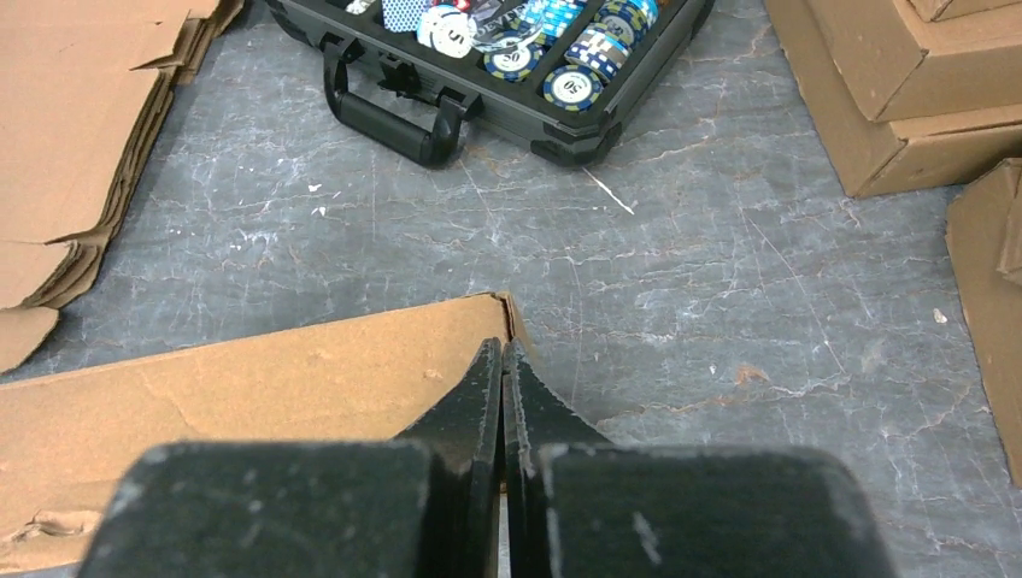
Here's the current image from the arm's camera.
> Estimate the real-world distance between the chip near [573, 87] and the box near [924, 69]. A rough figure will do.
about 8 inches
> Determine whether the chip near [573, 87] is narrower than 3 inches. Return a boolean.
true
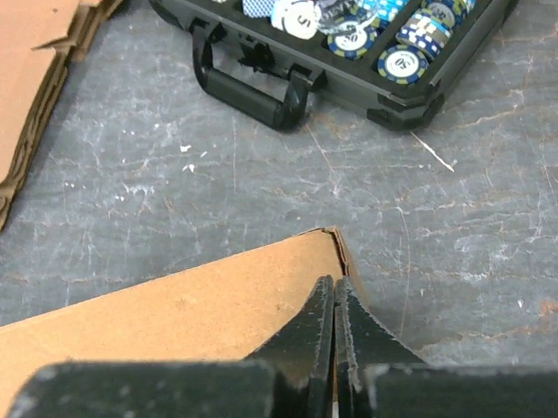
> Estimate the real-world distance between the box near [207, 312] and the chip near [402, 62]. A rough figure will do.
about 11 inches
